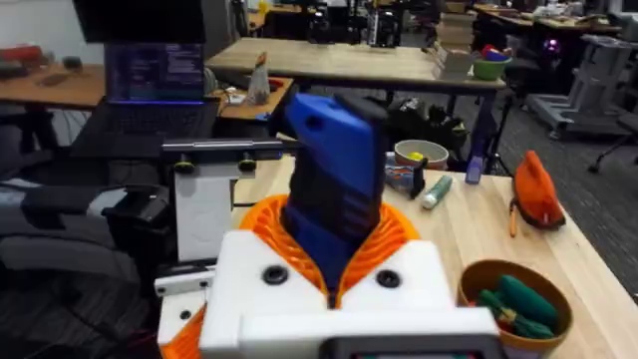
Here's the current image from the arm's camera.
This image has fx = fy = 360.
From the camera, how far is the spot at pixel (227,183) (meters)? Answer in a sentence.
Measured from the camera, the spot at pixel (227,183) is 0.388 meters away.

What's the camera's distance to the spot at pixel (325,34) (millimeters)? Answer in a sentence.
The depth of the spot at pixel (325,34) is 2906 millimeters.

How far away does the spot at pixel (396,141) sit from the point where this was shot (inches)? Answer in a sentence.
In this image, the depth of the spot at pixel (396,141) is roughly 109.3 inches.

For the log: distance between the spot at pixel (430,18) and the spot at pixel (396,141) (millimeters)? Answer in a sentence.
In the real scene, the spot at pixel (430,18) and the spot at pixel (396,141) are separated by 3790 millimeters, point to point.

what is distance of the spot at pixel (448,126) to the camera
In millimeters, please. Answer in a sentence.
The spot at pixel (448,126) lies at roughly 2672 millimeters from the camera.

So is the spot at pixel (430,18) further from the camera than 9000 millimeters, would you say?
No

